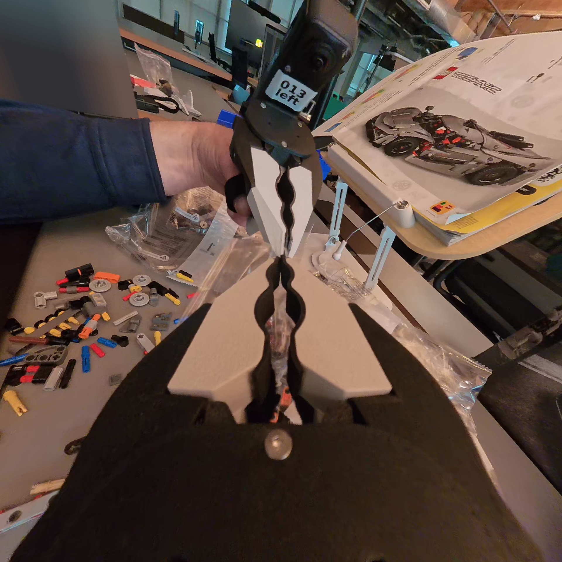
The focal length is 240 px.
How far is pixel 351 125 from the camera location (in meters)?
0.375

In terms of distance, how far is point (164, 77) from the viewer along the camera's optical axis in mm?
820

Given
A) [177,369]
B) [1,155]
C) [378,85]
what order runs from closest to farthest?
[177,369]
[1,155]
[378,85]

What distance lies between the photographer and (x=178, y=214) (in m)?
0.371

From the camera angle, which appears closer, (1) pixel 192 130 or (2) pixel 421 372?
(2) pixel 421 372

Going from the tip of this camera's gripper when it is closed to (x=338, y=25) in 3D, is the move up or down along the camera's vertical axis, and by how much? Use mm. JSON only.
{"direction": "up", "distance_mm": 156}

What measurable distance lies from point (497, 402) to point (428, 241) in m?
0.262

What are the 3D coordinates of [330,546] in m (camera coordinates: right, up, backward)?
(0.008, -0.042, -0.038)

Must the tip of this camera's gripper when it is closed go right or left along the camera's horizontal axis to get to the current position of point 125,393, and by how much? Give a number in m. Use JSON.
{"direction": "left", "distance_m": 0.042}

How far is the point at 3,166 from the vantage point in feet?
0.703

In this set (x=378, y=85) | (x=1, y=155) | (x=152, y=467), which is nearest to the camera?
(x=152, y=467)

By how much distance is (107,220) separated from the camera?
13.18 inches

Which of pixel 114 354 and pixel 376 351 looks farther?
pixel 114 354

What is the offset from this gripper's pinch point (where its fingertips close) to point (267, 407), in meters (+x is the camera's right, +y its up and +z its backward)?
(-0.012, -0.122, -0.047)

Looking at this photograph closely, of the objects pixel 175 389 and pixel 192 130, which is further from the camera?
pixel 192 130

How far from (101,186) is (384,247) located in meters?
0.351

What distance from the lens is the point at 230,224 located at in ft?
1.284

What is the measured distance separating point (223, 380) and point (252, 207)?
0.154 m

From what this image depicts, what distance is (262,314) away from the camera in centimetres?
10.1

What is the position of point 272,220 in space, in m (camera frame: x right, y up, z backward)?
(-0.007, 0.047, -0.185)

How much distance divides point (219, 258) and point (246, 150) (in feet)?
0.616

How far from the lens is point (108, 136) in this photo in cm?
23.6

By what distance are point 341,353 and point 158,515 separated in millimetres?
55

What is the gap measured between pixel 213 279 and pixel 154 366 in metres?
0.258

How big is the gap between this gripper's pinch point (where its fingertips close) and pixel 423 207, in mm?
188

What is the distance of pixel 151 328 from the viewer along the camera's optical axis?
0.801 feet

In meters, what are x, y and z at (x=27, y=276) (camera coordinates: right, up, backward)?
(-0.258, 0.005, -0.240)
